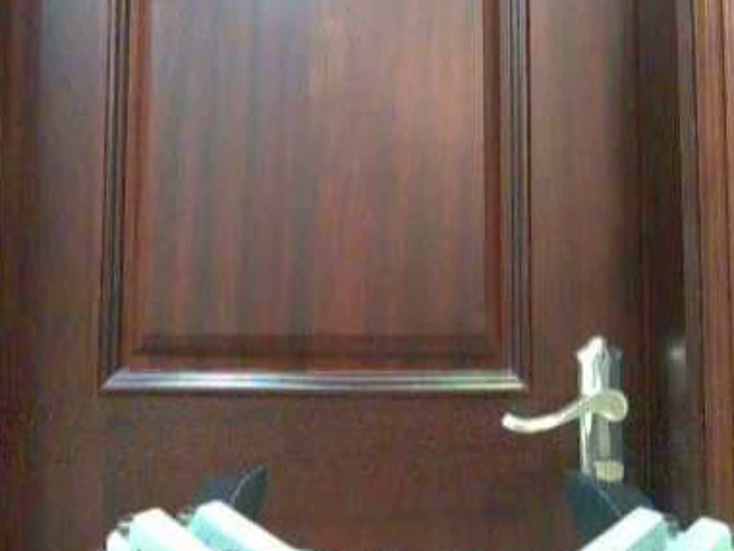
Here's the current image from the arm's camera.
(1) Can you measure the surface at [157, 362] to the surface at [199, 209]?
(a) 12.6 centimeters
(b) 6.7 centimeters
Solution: a
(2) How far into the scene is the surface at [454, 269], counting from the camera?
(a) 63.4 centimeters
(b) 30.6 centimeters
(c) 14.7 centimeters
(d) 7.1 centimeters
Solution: a
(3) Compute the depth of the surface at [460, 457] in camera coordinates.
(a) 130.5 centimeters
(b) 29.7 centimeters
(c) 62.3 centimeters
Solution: c
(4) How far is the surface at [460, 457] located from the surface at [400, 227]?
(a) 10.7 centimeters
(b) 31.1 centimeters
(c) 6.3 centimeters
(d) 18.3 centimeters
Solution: d
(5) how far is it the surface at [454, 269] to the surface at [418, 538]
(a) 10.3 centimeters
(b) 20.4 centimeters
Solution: b
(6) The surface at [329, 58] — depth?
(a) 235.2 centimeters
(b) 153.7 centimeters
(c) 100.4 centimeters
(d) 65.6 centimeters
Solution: d
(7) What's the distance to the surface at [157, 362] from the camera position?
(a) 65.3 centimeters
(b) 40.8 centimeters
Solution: a
